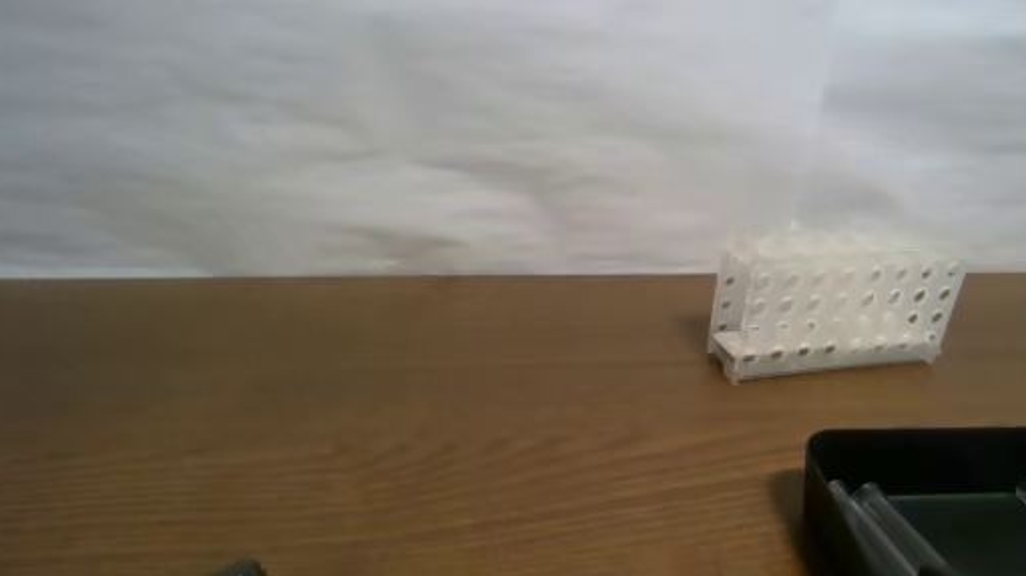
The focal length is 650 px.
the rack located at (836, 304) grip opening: 10.0 centimeters
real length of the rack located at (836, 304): 18.3 centimeters
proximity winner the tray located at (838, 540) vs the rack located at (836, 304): the tray
